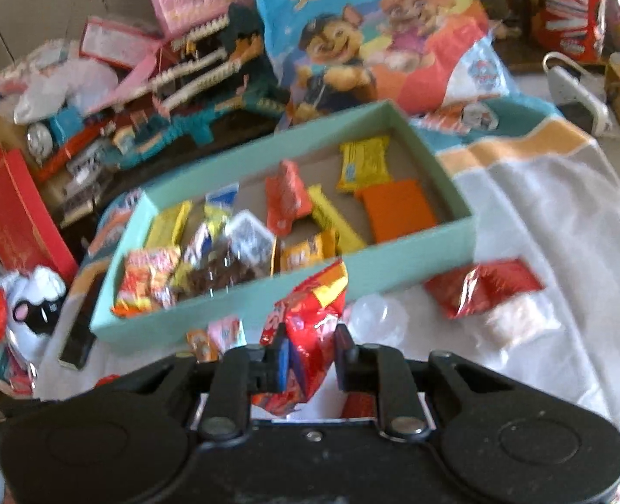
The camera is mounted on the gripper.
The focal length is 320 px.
- Estimate depth: the cartoon-print bag at x=370, y=41.
(A) 16 inches
(B) 9 inches
(C) 5 inches
(D) 26 inches
- A
- How far would I have to move to get from the red packet at x=482, y=286 to the cartoon-print bag at x=370, y=41 in a straight line?
(A) 142 inches
(B) 67 inches
(C) 32 inches
(D) 15 inches
- D
- Tell which is farther away: the surface at x=65, y=338 or the red packet at x=482, y=286.
(A) the red packet at x=482, y=286
(B) the surface at x=65, y=338
- B
- Which is nearest the camera out of the surface at x=229, y=359 and the surface at x=553, y=280?
(A) the surface at x=229, y=359
(B) the surface at x=553, y=280
- A
- Distance from camera: which is greater, the surface at x=352, y=291 or the surface at x=426, y=59?
(A) the surface at x=426, y=59
(B) the surface at x=352, y=291
- A
- Of the surface at x=433, y=300 and the surface at x=309, y=117, which one is farther from the camera?
(A) the surface at x=433, y=300
(B) the surface at x=309, y=117
- B
